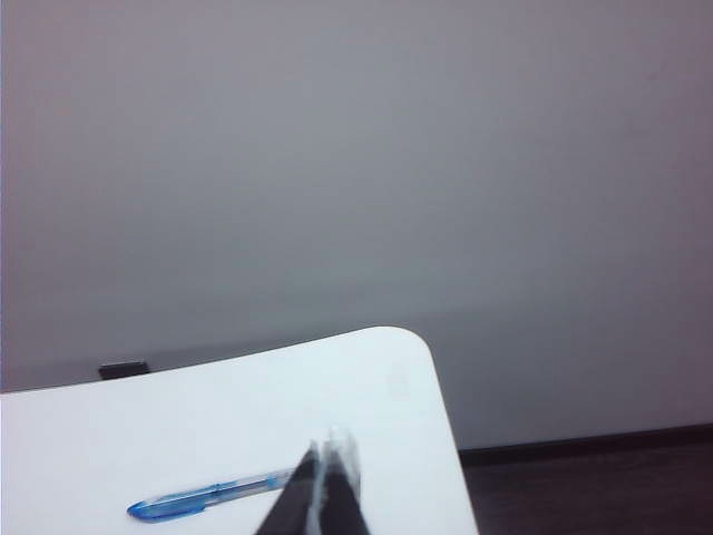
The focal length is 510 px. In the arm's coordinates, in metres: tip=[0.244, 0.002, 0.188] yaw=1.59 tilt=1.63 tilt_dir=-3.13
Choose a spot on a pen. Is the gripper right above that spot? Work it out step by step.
Pen: at (201, 498)
Spot straight below the gripper: below the picture
Offset right in the picture ≈ -0.144 m
Offset up in the picture ≈ 0.185 m
Picture right, in the arm's axes = (cos(yaw), sin(yaw)) = (cos(1.59), sin(1.59)) = (-0.019, 1.000)
Picture up, in the arm's axes = (-sin(yaw), cos(yaw)) = (-1.000, -0.019)
Move = offset right · picture right + offset up · picture up = -0.144 · (-0.019, 1.000) + 0.185 · (-1.000, -0.019) = (-0.182, -0.148) m
New position = tip + move = (0.244, 0.002) + (-0.182, -0.148) = (0.062, -0.146) m
Length of the move = √((-0.182)² + (-0.148)²) = 0.235 m
Lined up (within 0.02 m)? 0.235 ≥ 0.02, so no
